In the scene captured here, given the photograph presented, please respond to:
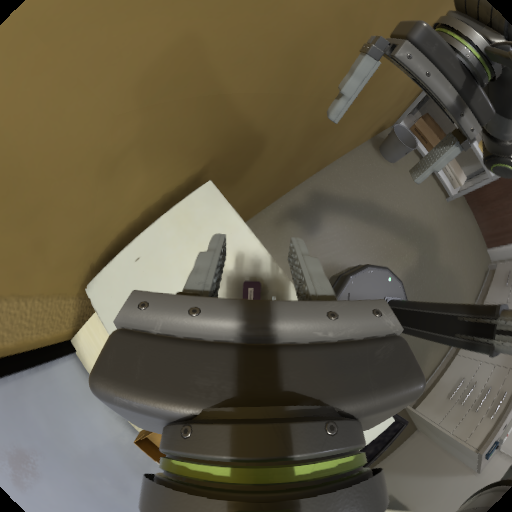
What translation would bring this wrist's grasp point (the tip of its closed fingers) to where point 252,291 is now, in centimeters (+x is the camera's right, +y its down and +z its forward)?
(-0.8, 7.8, 24.7)

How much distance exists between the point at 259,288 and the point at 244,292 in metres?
0.03

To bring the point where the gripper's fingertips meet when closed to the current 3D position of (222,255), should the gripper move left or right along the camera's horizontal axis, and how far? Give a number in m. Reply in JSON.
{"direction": "left", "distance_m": 0.024}

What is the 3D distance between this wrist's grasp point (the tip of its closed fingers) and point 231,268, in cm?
28.9

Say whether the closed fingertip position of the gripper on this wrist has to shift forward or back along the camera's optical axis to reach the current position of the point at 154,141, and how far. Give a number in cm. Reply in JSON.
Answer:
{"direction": "forward", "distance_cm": 12.8}

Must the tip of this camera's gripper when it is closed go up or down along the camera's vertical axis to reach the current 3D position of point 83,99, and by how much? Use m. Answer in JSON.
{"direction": "up", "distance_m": 0.181}

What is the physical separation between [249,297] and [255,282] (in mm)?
32

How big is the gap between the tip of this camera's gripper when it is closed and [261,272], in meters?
0.29

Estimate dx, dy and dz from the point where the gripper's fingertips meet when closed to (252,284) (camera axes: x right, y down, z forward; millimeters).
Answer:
(-8, 64, 249)

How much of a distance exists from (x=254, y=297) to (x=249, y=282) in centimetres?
3.2

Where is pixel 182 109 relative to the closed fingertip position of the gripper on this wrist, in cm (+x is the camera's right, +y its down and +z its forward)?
(-12.3, -23.5, 10.6)

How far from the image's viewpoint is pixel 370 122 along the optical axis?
0.96 metres

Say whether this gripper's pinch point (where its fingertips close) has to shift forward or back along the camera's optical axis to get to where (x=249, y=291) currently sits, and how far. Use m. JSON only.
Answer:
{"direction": "forward", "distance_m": 0.247}

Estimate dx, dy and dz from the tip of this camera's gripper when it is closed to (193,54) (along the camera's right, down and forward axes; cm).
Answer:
(-8.8, -27.1, 1.7)

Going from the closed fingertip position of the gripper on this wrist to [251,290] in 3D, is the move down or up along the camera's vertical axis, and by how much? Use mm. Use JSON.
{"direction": "down", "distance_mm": 76}

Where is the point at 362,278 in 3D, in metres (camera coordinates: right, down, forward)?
(0.534, 0.113, 0.944)

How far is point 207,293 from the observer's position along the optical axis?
3.86 inches

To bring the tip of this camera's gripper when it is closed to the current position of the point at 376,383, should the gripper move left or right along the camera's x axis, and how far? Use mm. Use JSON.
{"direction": "right", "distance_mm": 34}

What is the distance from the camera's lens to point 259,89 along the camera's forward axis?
1.072 feet

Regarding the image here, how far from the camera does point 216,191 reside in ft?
1.53
